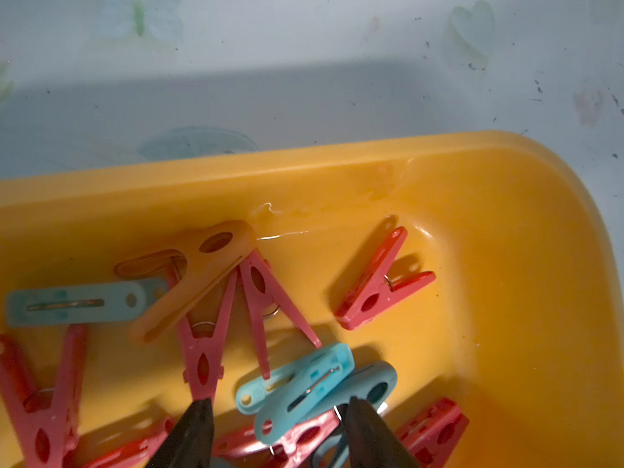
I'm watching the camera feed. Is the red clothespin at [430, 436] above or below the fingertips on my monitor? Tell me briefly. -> The red clothespin at [430, 436] appears below the fingertips in the image.
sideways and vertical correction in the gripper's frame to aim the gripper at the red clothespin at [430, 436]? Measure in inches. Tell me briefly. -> Shift 3.0 inches to the right and 2.3 inches down.
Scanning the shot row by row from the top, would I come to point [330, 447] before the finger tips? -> No.
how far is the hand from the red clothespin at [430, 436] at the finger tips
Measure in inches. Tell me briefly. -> About 3.9 inches from the red clothespin at [430, 436].
